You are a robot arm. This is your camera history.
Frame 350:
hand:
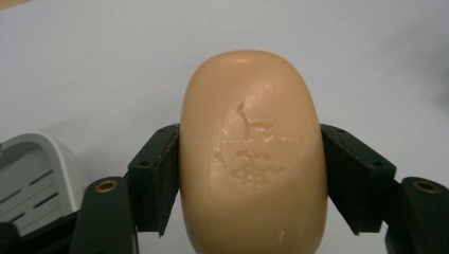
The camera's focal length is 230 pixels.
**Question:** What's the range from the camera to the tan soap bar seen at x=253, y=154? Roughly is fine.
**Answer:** Around 7 centimetres.

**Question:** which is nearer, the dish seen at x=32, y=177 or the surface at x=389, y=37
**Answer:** The dish seen at x=32, y=177.

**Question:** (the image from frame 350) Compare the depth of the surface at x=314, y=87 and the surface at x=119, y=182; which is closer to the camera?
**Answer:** The surface at x=119, y=182.

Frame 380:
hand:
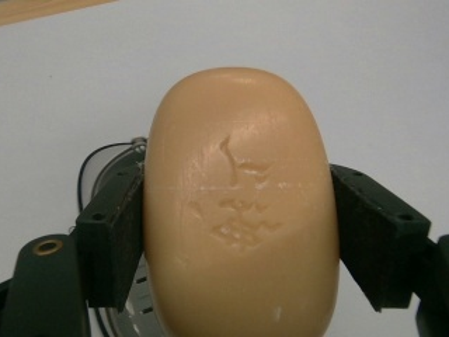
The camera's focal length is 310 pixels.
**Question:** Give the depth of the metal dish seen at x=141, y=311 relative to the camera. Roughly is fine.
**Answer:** Around 16 centimetres.

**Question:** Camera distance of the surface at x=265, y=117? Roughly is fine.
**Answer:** Around 8 centimetres.

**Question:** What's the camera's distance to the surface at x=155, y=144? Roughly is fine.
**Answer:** Around 8 centimetres.

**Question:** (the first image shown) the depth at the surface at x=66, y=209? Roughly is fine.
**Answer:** Around 13 centimetres.

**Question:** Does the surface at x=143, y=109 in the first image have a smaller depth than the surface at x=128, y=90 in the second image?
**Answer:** Yes.

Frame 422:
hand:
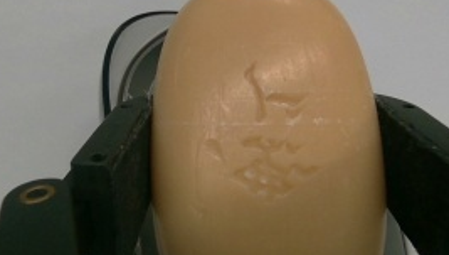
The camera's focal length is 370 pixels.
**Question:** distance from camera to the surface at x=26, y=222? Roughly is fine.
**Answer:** Around 6 centimetres.

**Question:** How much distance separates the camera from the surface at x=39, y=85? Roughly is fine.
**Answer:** Around 18 centimetres.

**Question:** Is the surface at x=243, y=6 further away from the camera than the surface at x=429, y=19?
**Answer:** No.

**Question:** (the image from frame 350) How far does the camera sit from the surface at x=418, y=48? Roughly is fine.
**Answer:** Around 27 centimetres.

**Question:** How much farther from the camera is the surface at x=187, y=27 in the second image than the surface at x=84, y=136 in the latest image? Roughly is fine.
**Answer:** 15 centimetres.

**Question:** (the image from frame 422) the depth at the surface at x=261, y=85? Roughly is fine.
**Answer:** Around 8 centimetres.

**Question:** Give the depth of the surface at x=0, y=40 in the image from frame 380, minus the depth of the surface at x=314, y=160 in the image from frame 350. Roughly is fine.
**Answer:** 21 centimetres.

